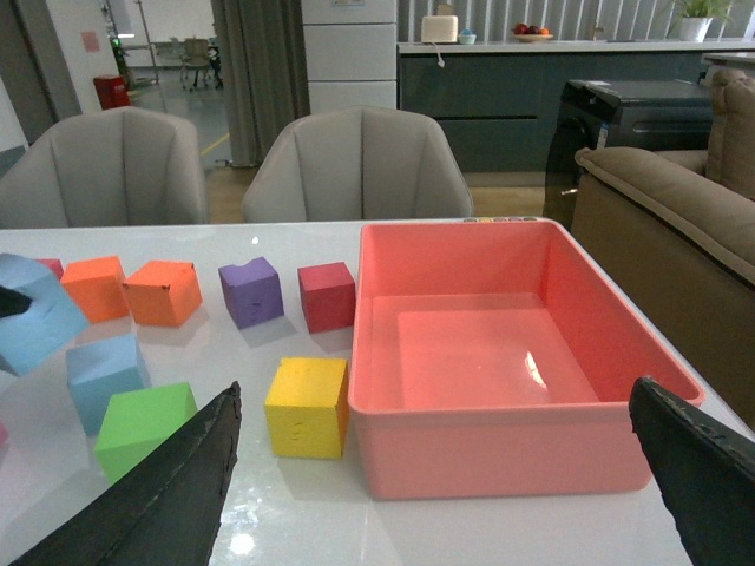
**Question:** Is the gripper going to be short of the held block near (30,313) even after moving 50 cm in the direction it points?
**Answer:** No

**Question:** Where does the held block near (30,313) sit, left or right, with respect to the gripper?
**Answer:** Easy: left.

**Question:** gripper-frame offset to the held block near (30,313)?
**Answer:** Go 27.7 cm to the left, 12.6 cm down and 22.4 cm forward.

